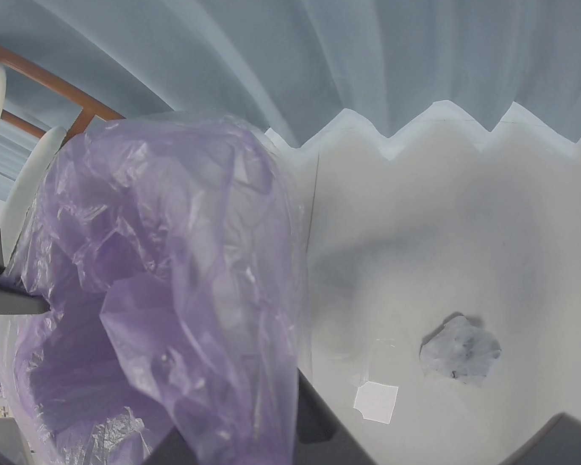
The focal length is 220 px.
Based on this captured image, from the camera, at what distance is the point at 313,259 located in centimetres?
43.0

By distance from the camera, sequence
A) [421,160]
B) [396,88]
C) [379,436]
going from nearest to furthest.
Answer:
[379,436]
[396,88]
[421,160]

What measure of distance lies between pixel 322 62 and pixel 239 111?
0.222m

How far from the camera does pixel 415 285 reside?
0.337 meters

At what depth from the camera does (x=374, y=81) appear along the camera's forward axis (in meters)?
0.318

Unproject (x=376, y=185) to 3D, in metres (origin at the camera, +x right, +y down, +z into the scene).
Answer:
(0.173, -0.093, 0.428)

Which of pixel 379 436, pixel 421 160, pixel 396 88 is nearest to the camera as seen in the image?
pixel 379 436

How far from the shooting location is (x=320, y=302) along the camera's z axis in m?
0.392

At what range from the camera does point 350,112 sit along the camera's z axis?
0.477m

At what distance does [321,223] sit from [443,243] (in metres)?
0.229

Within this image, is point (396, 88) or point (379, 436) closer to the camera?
point (379, 436)

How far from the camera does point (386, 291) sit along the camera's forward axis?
1.159 ft

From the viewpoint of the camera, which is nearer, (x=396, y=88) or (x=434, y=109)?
(x=396, y=88)

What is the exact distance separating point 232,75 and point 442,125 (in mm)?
456

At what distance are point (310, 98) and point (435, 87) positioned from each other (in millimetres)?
240

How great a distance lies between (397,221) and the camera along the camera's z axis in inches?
15.25

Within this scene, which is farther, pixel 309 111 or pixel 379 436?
pixel 309 111

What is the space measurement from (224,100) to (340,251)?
40.7cm

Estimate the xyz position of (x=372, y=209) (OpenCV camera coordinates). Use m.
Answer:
(0.157, -0.045, 0.416)

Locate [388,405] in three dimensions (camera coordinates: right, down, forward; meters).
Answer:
(0.164, 0.266, 0.276)

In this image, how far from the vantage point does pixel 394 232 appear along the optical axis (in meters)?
0.383

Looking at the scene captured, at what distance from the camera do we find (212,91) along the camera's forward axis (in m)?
0.410

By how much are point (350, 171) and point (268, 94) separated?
0.745 feet
